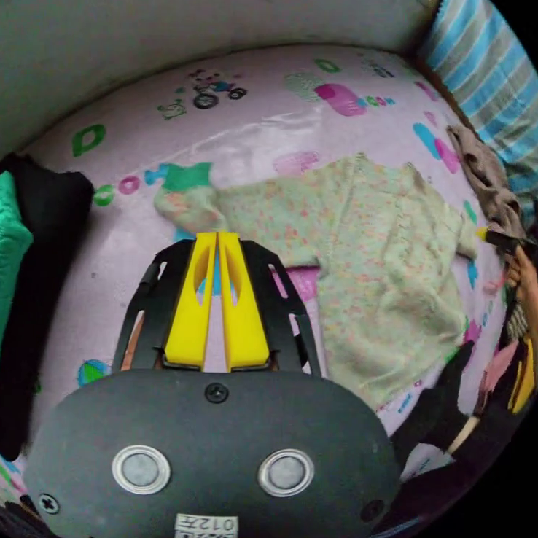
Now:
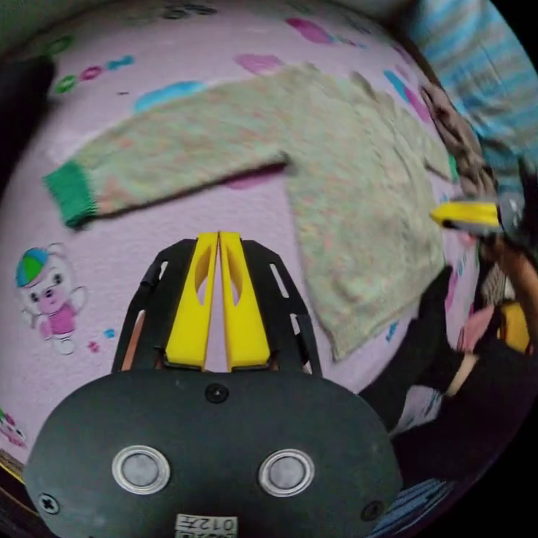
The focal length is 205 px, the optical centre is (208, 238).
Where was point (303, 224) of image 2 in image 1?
[330, 329]
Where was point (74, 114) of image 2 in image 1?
[120, 232]
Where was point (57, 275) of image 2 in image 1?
hidden
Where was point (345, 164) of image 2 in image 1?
[372, 260]
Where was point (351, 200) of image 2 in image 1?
[375, 296]
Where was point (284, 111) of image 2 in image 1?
[315, 215]
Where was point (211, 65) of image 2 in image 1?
[243, 168]
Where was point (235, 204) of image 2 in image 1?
hidden
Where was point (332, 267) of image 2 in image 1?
[354, 359]
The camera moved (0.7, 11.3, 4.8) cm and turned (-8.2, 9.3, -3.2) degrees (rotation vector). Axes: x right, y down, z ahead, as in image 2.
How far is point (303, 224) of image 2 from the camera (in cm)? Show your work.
Same point in image 1: (330, 329)
Lens distortion: too large to triangulate
Depth by eye ≈ 22.9 cm
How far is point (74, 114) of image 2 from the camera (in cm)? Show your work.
Same point in image 1: (120, 232)
Lens distortion: too large to triangulate
Depth by eye ≈ 22.1 cm
